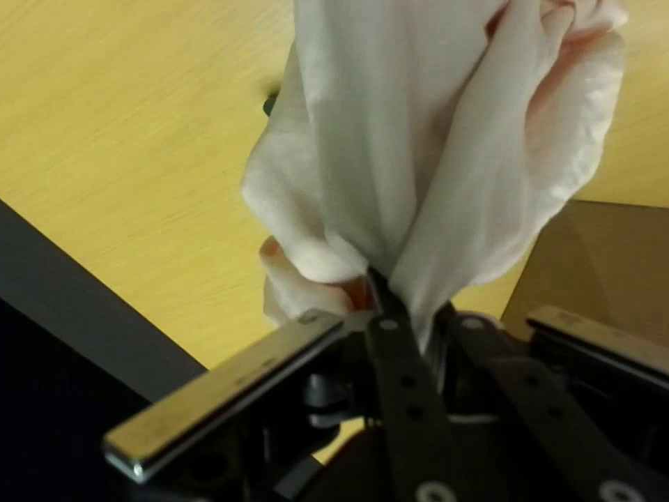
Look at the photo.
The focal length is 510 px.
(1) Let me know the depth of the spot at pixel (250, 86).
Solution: 0.427m.
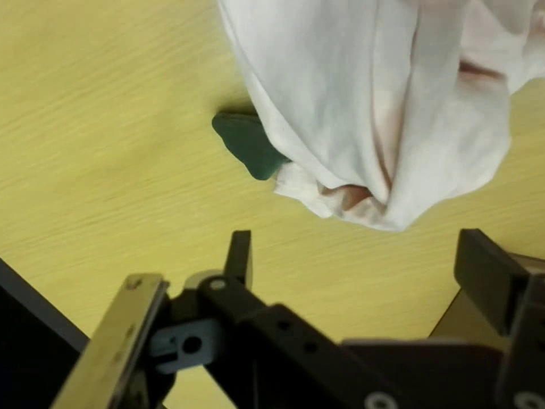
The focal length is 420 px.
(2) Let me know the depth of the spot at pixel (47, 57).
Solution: 0.326m.
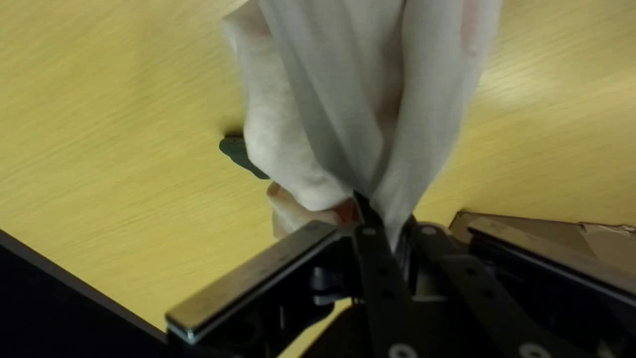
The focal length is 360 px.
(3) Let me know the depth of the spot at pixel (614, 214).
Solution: 0.408m.
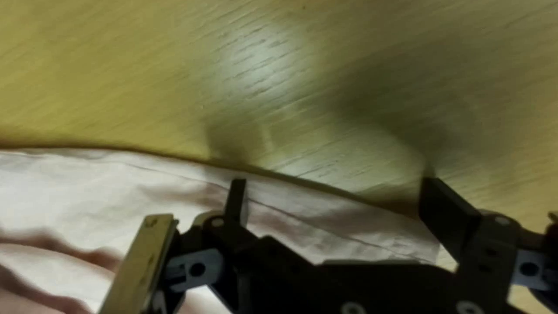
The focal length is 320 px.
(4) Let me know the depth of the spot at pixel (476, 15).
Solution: 0.127m.
